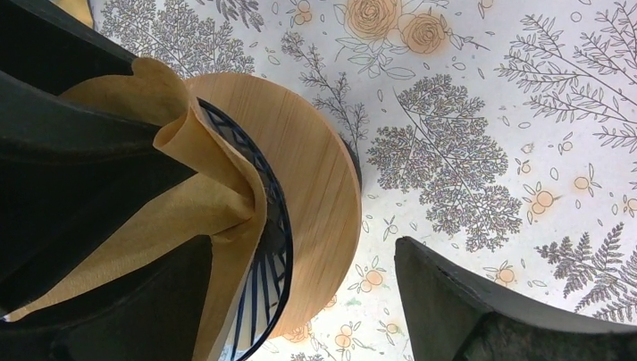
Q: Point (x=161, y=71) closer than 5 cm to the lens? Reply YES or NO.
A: NO
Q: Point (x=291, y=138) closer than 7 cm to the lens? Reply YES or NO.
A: NO
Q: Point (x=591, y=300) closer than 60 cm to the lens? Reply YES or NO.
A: YES
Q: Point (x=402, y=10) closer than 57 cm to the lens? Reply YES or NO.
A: YES
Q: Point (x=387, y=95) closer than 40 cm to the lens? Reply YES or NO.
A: YES
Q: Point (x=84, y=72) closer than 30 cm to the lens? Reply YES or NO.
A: YES
